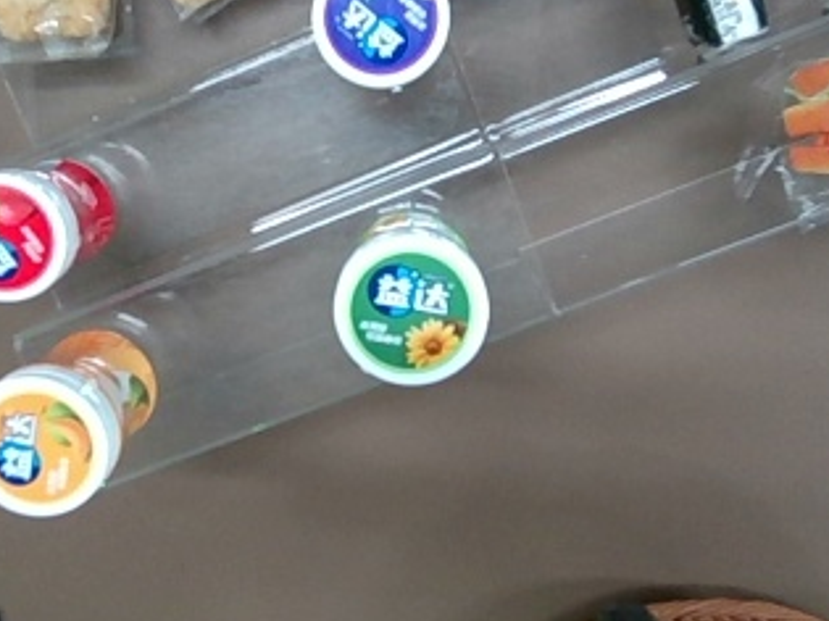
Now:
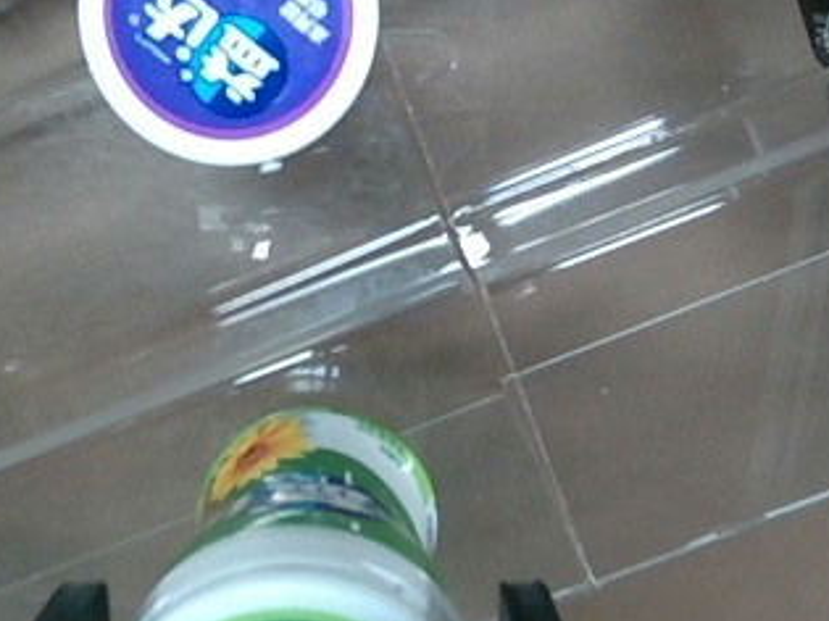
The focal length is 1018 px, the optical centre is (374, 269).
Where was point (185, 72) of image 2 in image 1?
[360, 43]
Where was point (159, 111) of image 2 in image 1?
[347, 61]
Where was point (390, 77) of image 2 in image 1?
[453, 51]
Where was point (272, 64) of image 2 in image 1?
[400, 40]
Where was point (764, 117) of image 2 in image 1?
[684, 81]
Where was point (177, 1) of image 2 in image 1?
[357, 10]
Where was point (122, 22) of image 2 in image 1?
[331, 20]
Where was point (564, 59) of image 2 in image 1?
[558, 45]
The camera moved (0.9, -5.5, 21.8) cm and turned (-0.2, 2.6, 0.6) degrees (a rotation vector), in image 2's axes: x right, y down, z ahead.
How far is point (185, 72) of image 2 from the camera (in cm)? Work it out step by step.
Match in image 1: (360, 43)
Lens distortion: small
With the camera's turn undone = (360, 43) rotated by (0.2, -2.6, -0.6) degrees = (311, 39)
Parallax in x = 311 - 185 = 126 px
Pixels from centre = 311 - 374 = -63 px
Depth = (focal length * move right - pixels from centre * move ahead) / parallax = (1018 * 0.9 - (-63) * 21.8) / 126 = (916.2 - (-1373.4)) / 126 = 2289.6 / 126 = 18.2 cm
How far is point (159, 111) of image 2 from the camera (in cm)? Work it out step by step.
Match in image 1: (347, 61)
Lens distortion: small
With the camera's turn undone = (347, 61) rotated by (0.2, -2.6, -0.6) degrees = (298, 57)
Parallax in x = 298 - 159 = 139 px
Pixels from centre = 298 - 374 = -76 px
Depth = (focal length * move right - pixels from centre * move ahead) / parallax = (1018 * 0.9 - (-76) * 21.8) / 139 = (916.2 - (-1656.8)) / 139 = 2573 / 139 = 18.5 cm
